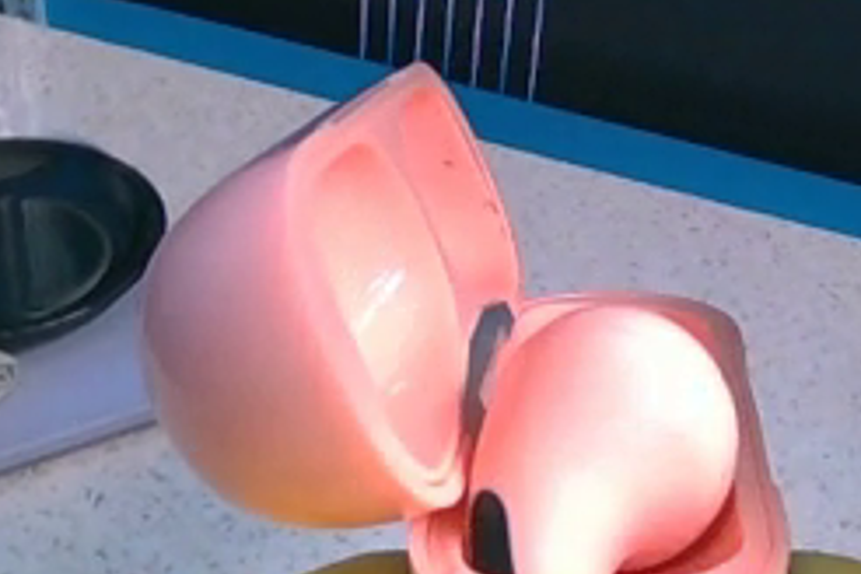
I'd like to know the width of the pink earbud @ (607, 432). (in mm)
around 15 mm
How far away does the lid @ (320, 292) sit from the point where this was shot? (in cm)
around 6.6 cm
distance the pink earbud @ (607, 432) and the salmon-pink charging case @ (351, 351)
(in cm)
around 1.6 cm
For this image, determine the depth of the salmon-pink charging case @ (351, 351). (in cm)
around 6.7 cm
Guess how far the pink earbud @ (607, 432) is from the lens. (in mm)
around 74 mm
